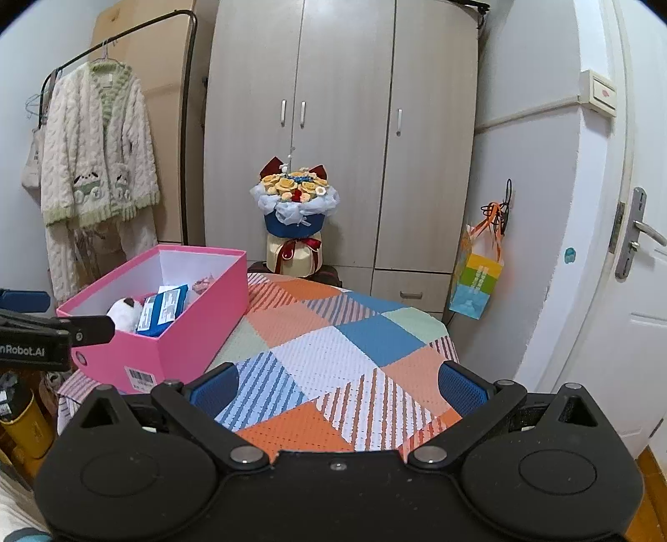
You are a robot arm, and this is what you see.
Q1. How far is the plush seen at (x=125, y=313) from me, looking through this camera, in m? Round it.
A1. It's roughly 0.39 meters from the lens.

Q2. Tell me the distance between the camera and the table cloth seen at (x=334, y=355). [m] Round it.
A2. 0.47 meters from the camera.

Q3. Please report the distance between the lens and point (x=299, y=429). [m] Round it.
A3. It's roughly 0.34 meters from the lens.

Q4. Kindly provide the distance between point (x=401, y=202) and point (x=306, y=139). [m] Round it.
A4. Around 0.43 meters.

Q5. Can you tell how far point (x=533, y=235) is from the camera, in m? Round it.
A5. Estimated at 0.67 meters.

